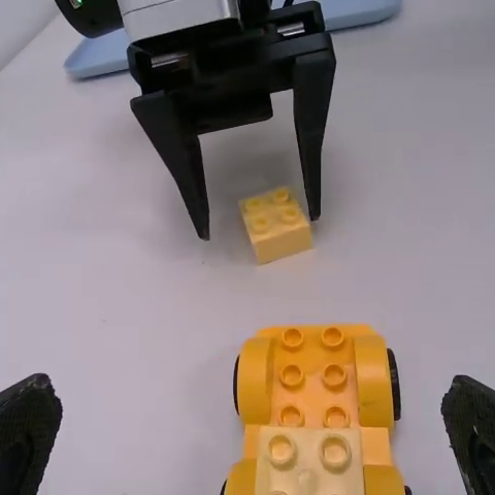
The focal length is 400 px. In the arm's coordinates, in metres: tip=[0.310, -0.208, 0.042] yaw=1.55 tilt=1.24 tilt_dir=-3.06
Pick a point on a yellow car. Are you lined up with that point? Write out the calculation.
Yellow car: at (317, 394)
Where the gripper would land if it went straight down: (285, 451)
Gap right in the image ≈ 0.010 m
Gap up in the image ≈ 0.025 m
Image right, in the arm's axes = (cos(yaw), sin(yaw)) = (cos(1.55), sin(1.55)) = (0.021, 1.000)
Image up, in the arm's axes = (-sin(yaw), cos(yaw)) = (-1.000, 0.021)
Move = gap right * image right + gap up * image up = 0.010 * (0.021, 1.000) + 0.025 * (-1.000, 0.021) = (-0.025, 0.011) m
Goal = tip + move = (0.310, -0.208) + (-0.025, 0.011) = (0.285, -0.197) m
Distance to move = sqrt((-0.025)^2 + 0.011^2) = 0.027 m
Lined up (within 0.02 m)? 0.027 >= 0.02, so no
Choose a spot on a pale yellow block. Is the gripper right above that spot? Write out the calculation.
Pale yellow block: at (275, 221)
Where the gripper would land if it went straight down: (285, 451)
Gap right in the image ≈ 0.000 m
Gap up in the image ≈ 0.123 m
Image right, in the arm's axes = (cos(yaw), sin(yaw)) = (cos(1.55), sin(1.55)) = (0.021, 1.000)
Image up, in the arm's axes = (-sin(yaw), cos(yaw)) = (-1.000, 0.021)
Move = gap right * image right + gap up * image up = 0.000 * (0.021, 1.000) + 0.123 * (-1.000, 0.021) = (-0.123, 0.003) m
Goal = tip + move = (0.310, -0.208) + (-0.123, 0.003) = (0.187, -0.205) m
Distance to move = sqrt((-0.123)^2 + 0.003^2) = 0.123 m
Lined up (within 0.02 m)? 0.123 >= 0.02, so no
